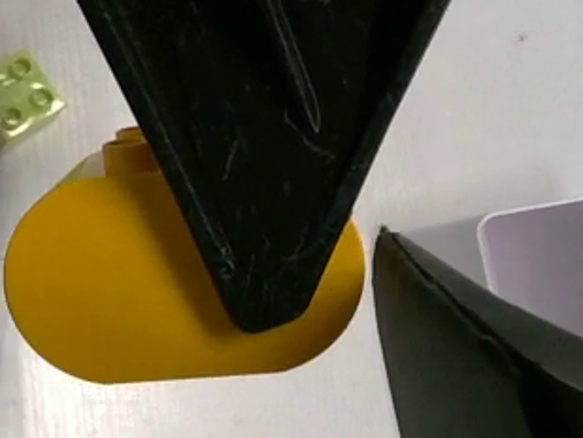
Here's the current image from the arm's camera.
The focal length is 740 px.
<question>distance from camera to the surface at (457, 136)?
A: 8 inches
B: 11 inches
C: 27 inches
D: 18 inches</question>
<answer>D</answer>
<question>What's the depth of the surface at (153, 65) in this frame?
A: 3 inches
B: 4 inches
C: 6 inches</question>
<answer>B</answer>
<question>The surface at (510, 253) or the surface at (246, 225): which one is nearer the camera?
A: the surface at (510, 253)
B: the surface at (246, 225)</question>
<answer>B</answer>
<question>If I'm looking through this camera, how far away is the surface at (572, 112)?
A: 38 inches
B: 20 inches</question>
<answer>B</answer>
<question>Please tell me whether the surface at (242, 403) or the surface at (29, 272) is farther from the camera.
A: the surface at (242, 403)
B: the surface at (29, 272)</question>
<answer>A</answer>
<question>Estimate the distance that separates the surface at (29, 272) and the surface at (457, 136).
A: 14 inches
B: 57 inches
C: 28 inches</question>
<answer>A</answer>
